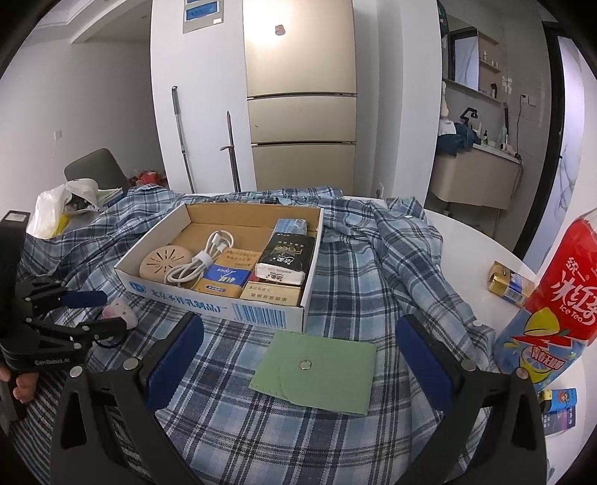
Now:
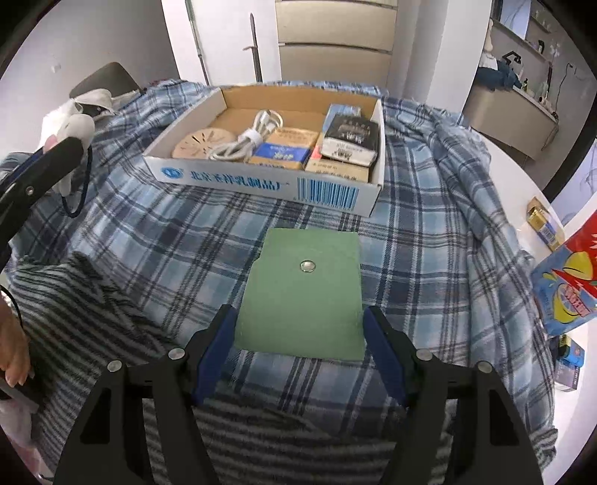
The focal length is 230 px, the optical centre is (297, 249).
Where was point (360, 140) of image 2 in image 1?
[289, 262]
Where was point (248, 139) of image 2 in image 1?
[200, 261]
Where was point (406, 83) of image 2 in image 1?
[374, 169]
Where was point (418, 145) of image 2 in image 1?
[362, 247]
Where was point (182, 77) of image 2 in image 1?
[166, 172]
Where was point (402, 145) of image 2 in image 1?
[346, 250]
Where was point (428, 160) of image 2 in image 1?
[370, 263]
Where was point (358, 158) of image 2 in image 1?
[289, 278]
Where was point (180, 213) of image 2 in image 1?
[144, 324]
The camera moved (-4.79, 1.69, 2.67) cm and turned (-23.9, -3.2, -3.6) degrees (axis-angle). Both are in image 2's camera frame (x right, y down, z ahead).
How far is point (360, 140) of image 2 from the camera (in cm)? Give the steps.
Match in image 1: (289, 262)
Lens distortion: too large to triangulate
Estimated depth ≈ 17.9 cm
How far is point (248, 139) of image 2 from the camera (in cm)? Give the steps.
Match in image 1: (200, 261)
Lens distortion: too large to triangulate
Estimated depth ≈ 21.7 cm
